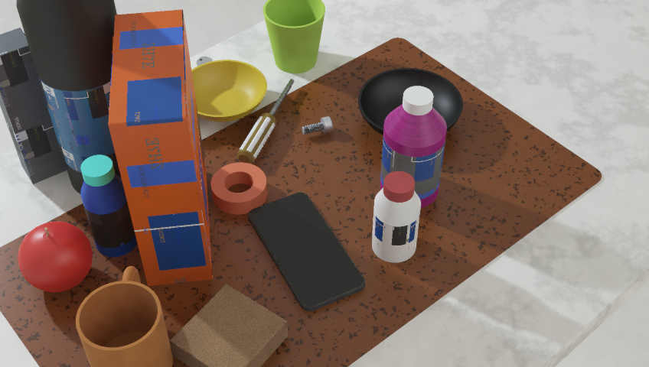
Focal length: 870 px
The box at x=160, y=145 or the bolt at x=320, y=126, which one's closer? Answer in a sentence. The box sits closer.
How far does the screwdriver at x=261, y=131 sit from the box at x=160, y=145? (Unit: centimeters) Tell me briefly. Approximately 27.1 cm.
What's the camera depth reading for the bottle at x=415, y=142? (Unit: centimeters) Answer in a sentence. The depth is 87.4 cm.
